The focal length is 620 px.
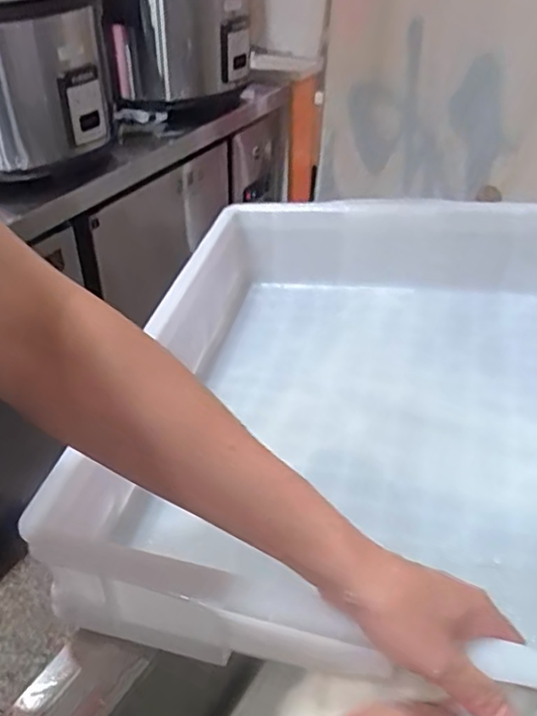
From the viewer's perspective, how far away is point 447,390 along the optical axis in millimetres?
710

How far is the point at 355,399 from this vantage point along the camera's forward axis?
2.308ft

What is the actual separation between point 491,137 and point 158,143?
0.77 meters

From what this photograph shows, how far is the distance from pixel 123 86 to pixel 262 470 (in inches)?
60.64

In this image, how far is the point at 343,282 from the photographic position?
89.2cm

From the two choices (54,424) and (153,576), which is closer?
(54,424)

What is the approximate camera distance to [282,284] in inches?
36.03

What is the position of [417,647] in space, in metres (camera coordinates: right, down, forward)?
(0.080, 0.156, 0.324)

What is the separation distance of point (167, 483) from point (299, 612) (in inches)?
4.61

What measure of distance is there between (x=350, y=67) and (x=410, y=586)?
1663 millimetres

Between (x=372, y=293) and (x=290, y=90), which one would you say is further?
(x=290, y=90)

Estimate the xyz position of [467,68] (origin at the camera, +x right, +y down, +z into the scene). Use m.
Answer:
(0.423, -0.609, 1.574)

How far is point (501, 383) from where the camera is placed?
2.335ft

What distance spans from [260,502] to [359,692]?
15.0cm

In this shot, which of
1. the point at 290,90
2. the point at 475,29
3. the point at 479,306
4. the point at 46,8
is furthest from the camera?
the point at 290,90

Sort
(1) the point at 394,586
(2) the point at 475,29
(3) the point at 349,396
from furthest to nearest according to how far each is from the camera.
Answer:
(2) the point at 475,29
(3) the point at 349,396
(1) the point at 394,586

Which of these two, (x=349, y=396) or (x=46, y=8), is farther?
(x=46, y=8)

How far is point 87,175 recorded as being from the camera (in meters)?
1.45

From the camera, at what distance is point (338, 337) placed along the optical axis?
801 millimetres

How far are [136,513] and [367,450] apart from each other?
9.52 inches

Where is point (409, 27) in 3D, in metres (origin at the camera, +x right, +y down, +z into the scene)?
(0.303, -0.719, 1.622)

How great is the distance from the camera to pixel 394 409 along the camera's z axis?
2.250ft

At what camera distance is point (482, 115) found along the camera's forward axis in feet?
5.23
